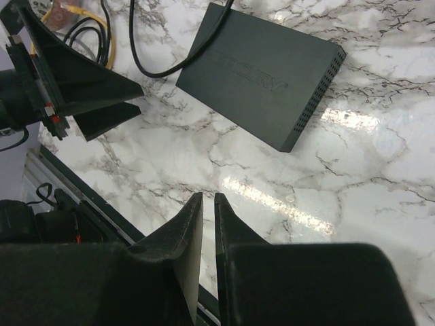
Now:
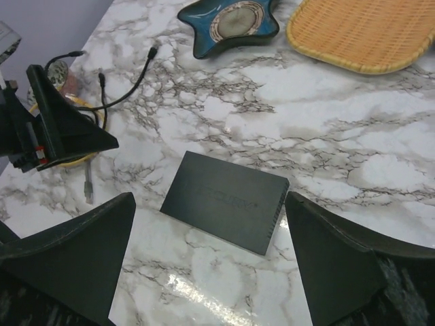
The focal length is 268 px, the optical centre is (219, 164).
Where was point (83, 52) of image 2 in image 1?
out of view
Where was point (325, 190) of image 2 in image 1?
[400, 66]
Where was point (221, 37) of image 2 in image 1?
out of view
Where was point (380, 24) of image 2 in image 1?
out of view
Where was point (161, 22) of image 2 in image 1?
out of view
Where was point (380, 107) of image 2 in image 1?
out of view
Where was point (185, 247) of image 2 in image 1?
[211, 166]
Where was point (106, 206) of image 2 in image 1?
on the gripper
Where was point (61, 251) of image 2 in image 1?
on the gripper
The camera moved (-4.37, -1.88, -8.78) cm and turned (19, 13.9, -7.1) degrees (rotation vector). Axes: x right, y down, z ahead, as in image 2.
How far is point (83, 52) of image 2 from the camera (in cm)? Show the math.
Match in image 1: out of view, so can't triangulate
Depth by eye ≈ 65.6 cm
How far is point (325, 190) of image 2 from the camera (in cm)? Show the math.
Match in image 1: (400, 66)
Lens distortion: small
Without the rotation = (400, 66) rotated by (-19, -13.9, 7.1) degrees = (315, 180)
Shift in x = 315 − 325 = -10 px
Pixels from centre = 315 − 219 = 96 px
Depth = (focal length × move right − pixels from centre × move ahead) ÷ shift = (268 × (-4.37) − 96 × (-8.78)) ÷ (-10) = (-1171.16 − (-842.88)) ÷ (-10) = -328.28 ÷ (-10) = 32.8 cm
